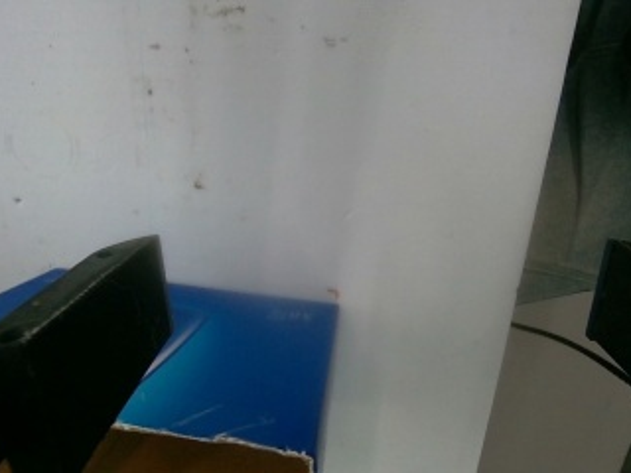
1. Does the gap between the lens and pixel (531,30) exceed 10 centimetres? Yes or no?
Yes.
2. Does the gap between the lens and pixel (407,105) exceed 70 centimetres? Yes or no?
No.
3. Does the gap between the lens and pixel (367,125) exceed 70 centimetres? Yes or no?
No.
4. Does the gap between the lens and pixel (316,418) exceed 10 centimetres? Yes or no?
Yes.
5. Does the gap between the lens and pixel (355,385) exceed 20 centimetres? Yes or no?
Yes.
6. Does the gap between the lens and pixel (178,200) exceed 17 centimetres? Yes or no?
Yes.
